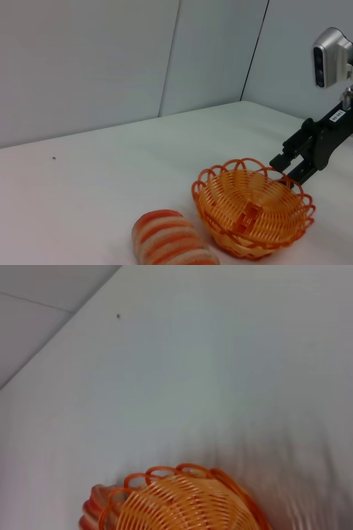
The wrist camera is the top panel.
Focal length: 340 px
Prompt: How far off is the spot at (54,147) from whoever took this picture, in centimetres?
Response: I'd estimate 47 cm.

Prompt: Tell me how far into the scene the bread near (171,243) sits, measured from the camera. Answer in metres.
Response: About 0.28 m.

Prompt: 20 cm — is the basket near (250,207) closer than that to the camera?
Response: no

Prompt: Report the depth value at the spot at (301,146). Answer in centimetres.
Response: The camera is 41 cm from the spot at (301,146).

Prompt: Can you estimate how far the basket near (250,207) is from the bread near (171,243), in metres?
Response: 0.16 m

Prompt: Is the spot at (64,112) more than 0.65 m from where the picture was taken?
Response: no

